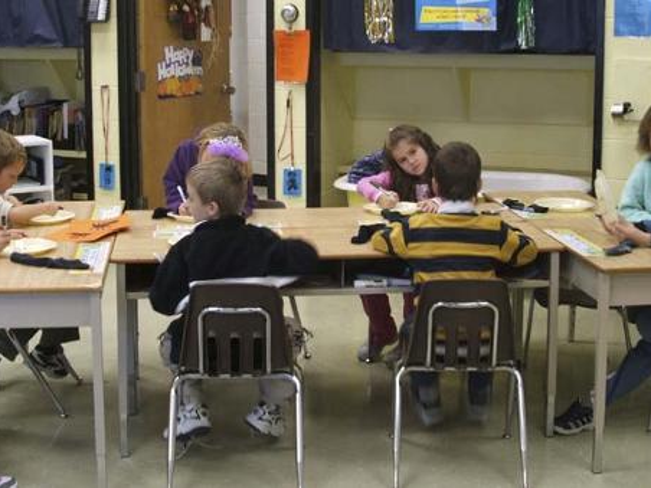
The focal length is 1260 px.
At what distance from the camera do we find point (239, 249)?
386cm

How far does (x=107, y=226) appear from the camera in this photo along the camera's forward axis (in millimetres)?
4331

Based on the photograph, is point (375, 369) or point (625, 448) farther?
point (375, 369)

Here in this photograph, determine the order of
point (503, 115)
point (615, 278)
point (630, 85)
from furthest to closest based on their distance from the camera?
point (503, 115) > point (630, 85) > point (615, 278)

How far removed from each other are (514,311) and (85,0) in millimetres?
3540

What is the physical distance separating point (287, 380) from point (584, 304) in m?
1.34

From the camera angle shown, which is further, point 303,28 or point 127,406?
point 303,28

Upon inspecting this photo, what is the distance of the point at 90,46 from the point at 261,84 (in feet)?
7.78

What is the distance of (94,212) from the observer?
4672 millimetres

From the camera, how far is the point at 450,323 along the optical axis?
3.78 metres

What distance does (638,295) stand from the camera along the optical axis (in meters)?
3.86

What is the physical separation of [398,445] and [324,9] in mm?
3480

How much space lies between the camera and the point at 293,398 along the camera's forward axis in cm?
431

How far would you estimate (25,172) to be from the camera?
21.0 ft

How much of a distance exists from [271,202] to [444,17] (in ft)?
6.35

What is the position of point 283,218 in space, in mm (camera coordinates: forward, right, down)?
(4643, -156, -95)

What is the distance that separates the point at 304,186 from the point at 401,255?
117 inches

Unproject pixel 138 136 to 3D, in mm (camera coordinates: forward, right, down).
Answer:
(7171, -1059, -613)

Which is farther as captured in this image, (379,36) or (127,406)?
(379,36)

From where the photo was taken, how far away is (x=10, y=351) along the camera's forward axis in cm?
482

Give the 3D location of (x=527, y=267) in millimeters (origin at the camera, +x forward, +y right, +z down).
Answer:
(4210, 677, 77)

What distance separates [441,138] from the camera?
7.39 metres

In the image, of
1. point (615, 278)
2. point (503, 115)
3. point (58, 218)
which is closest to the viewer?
point (615, 278)
